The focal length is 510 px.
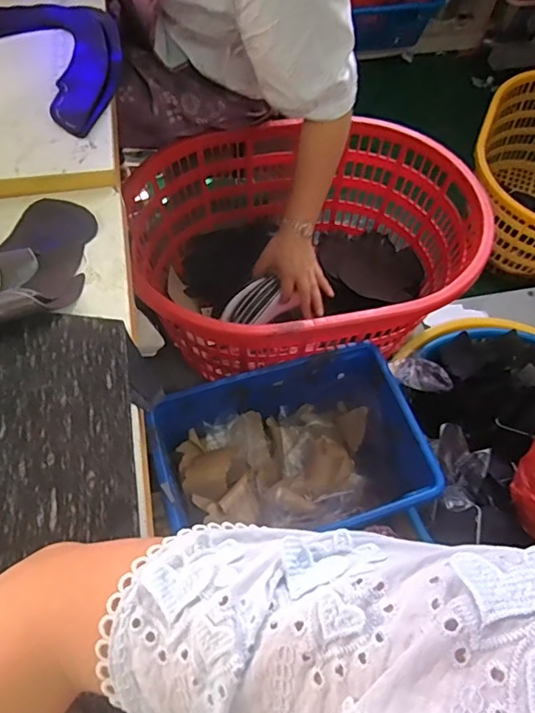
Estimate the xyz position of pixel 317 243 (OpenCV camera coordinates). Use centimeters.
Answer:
(11.1, -25.1, 113.1)

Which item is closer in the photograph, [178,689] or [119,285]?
[178,689]

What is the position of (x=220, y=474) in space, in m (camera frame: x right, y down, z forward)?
(-0.079, 0.197, 0.851)

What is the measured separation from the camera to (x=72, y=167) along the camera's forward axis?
1.861 ft

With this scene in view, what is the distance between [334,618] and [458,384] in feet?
2.972

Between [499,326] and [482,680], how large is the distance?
1004mm

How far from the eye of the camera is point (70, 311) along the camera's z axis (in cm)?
50.4

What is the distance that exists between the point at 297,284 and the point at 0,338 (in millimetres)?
507

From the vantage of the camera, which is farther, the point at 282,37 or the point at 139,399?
the point at 282,37

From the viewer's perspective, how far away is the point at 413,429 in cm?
77.4

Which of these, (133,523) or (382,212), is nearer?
(133,523)

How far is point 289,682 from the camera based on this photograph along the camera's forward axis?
17.8cm

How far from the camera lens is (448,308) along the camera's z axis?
1.164 meters

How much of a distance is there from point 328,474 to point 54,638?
69.0 cm

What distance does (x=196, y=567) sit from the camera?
215 mm

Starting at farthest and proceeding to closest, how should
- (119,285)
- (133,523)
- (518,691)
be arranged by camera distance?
(119,285) > (133,523) > (518,691)

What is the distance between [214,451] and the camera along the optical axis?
34.05 inches

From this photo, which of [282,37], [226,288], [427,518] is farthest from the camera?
[226,288]

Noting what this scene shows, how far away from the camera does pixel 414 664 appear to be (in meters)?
0.156

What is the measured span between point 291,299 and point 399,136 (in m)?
0.398

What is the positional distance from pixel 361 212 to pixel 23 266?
79.7 centimetres

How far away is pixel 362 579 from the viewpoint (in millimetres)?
184

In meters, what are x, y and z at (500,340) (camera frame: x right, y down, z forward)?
(0.482, -0.033, 1.067)
